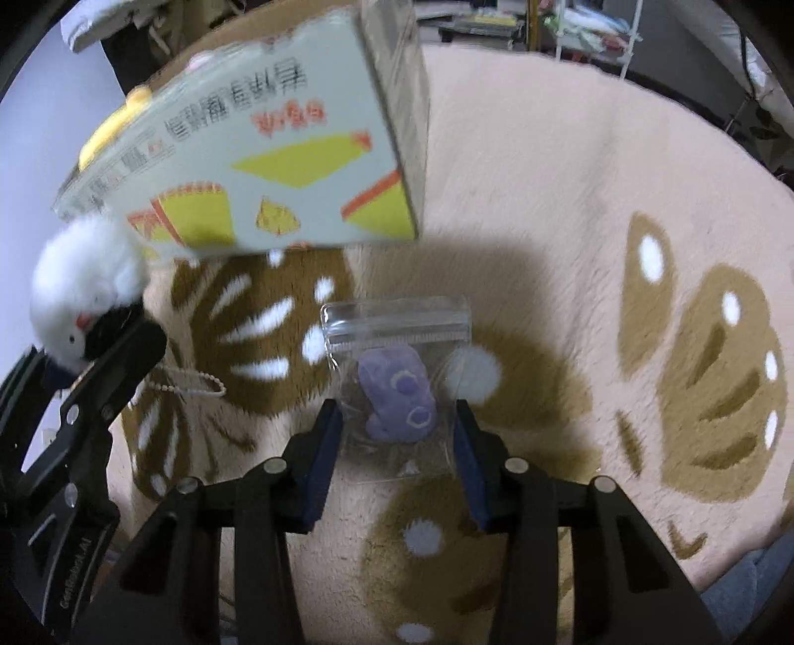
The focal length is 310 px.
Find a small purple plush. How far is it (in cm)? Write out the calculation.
Position in the image: (397, 394)
Endpoints: (389, 345), (404, 443)
Apparent span = √((404 − 389)² + (443 − 345)²) = 99 px
Real span ≈ 4.3 cm
Depth = focal length × real span / apparent span = 310 × 4.3 / 99 = 13.5 cm
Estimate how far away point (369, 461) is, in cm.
12.3
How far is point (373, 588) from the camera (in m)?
0.116
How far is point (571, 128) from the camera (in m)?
0.158
